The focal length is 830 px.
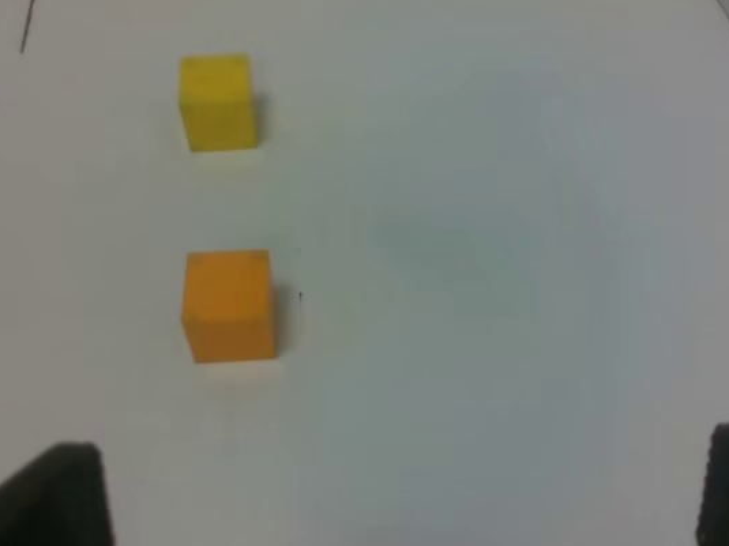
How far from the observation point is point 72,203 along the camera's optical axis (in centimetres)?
48.1

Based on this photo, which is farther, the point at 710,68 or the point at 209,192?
the point at 710,68

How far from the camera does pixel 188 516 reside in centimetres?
36.5

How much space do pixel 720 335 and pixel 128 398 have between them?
29.7 centimetres

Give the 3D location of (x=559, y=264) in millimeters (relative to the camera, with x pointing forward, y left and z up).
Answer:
(454, -107, 4)

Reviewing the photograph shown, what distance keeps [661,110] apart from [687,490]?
261 mm

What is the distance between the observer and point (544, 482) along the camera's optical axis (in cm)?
37.6

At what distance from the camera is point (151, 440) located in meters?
0.387

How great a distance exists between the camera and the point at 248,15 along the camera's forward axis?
59.6 centimetres

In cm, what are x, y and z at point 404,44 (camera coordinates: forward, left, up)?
(57.7, -2.7, 15.9)

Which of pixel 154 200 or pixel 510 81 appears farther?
pixel 510 81

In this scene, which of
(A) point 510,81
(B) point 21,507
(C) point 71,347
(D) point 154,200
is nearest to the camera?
(B) point 21,507

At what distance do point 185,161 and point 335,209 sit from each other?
0.324 feet

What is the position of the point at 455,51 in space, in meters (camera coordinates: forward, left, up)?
(0.572, -0.063, 0.153)

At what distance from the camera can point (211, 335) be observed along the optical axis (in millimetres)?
391

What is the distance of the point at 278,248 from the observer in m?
0.461

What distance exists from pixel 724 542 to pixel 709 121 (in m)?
0.467

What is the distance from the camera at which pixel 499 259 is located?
0.457m

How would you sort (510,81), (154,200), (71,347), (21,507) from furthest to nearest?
(510,81) > (154,200) > (71,347) > (21,507)

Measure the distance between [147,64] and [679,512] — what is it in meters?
0.421

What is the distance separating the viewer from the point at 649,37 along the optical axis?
1.909 ft

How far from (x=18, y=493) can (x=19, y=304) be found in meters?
0.363

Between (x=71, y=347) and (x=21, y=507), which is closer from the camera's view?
(x=21, y=507)
